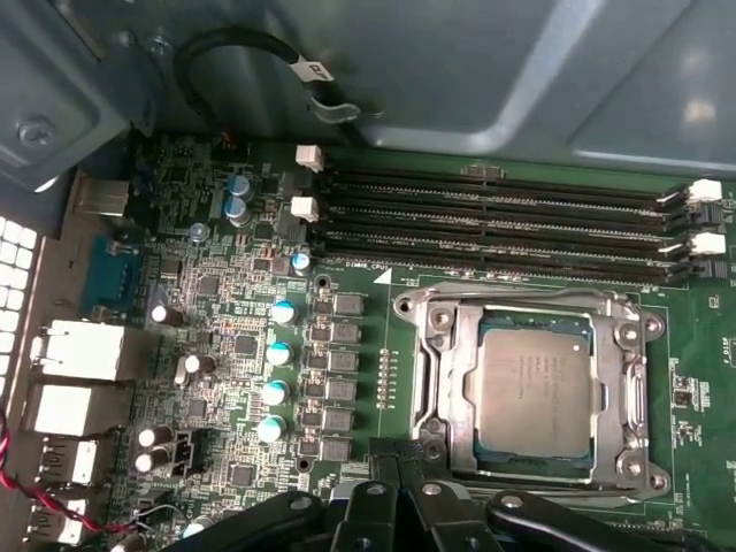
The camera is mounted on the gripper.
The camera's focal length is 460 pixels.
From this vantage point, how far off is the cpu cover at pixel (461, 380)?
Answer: 161 mm
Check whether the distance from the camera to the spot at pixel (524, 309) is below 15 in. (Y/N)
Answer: Y
